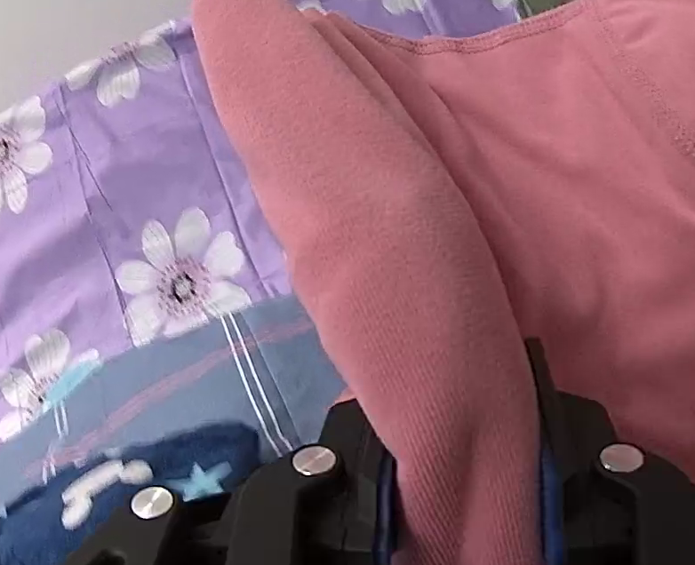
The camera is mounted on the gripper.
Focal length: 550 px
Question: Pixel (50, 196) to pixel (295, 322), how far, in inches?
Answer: Roughly 22.5 inches.

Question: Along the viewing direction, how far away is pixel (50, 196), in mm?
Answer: Roughly 898 millimeters.

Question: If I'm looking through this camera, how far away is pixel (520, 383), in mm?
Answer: Roughly 88 millimeters.

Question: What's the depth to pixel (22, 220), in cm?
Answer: Roughly 88.8 centimeters.

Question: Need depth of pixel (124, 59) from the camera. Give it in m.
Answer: Roughly 0.928 meters.

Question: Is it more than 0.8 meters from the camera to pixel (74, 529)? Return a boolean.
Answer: False

